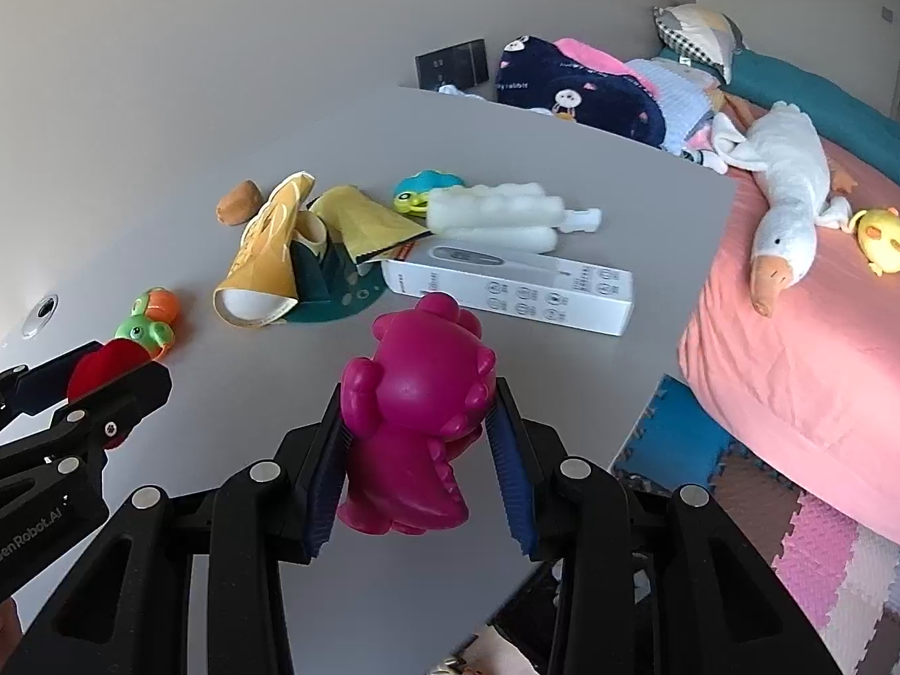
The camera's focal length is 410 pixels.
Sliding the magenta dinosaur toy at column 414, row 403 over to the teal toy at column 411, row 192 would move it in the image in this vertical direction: up.
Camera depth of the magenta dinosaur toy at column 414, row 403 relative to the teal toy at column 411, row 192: closer.
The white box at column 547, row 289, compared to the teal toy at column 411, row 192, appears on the right side in the image.
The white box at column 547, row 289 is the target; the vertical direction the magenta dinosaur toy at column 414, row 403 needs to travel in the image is up.
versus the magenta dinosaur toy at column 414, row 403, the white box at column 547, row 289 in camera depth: farther
